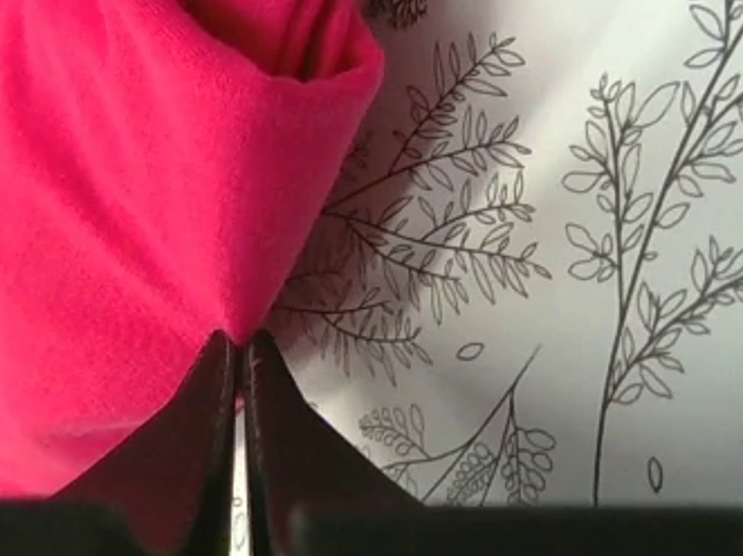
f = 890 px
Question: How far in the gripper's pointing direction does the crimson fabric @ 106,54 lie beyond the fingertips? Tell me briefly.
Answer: It's 0.031 m.

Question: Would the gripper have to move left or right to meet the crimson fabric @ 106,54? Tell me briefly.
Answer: Left for the crimson fabric @ 106,54.

